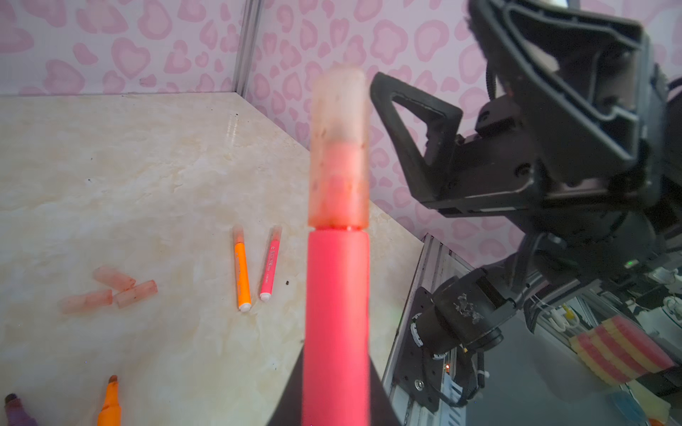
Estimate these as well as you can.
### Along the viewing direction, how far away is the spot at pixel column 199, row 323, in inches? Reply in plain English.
From where the picture was taken, the spot at pixel column 199, row 323 is about 11.2 inches away.

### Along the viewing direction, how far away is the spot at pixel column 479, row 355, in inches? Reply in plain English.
From where the picture was taken, the spot at pixel column 479, row 355 is about 16.8 inches away.

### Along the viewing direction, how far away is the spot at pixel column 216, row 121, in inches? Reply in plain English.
From where the picture was taken, the spot at pixel column 216, row 121 is about 23.2 inches away.

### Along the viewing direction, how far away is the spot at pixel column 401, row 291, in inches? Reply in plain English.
From where the picture was taken, the spot at pixel column 401, row 291 is about 18.7 inches away.

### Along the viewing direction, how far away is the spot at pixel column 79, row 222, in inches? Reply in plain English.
From where the picture was taken, the spot at pixel column 79, row 222 is about 11.9 inches away.

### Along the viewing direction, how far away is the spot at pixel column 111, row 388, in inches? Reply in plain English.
From where the picture was taken, the spot at pixel column 111, row 388 is about 8.4 inches away.

